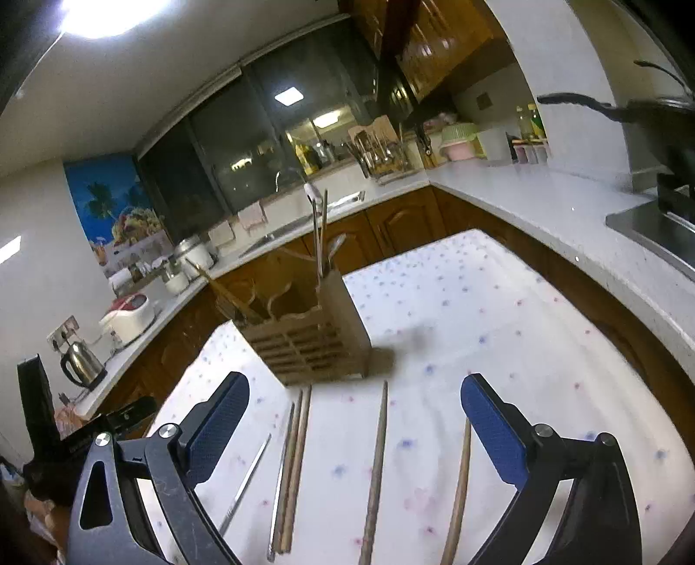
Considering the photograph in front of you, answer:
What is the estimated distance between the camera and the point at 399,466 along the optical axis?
20.8cm

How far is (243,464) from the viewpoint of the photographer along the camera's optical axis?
0.270 m

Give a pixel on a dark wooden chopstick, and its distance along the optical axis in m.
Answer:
(376,470), 0.214 m

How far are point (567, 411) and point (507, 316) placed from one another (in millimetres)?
157

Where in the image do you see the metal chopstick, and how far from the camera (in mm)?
(246,481), 245 mm

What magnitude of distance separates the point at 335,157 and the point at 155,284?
1572 mm

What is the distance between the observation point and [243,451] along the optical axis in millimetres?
290

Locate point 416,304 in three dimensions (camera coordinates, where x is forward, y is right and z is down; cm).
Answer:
(41.9, 10.0, 0.9)

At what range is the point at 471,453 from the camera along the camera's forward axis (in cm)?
18.7

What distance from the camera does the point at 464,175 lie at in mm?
912

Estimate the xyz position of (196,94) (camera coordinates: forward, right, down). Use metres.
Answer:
(1.403, -1.270, -1.662)

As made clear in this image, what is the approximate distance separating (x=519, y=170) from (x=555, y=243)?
57.6 cm

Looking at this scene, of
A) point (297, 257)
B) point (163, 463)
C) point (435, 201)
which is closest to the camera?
point (163, 463)

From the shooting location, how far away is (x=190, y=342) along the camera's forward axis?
3.991 ft

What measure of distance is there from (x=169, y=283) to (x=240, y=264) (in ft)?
1.877

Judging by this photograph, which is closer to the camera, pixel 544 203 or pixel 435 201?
pixel 544 203

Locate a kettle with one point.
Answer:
(83, 363)

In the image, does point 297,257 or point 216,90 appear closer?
point 297,257

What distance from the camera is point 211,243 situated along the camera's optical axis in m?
1.883

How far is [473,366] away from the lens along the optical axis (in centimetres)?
26.8
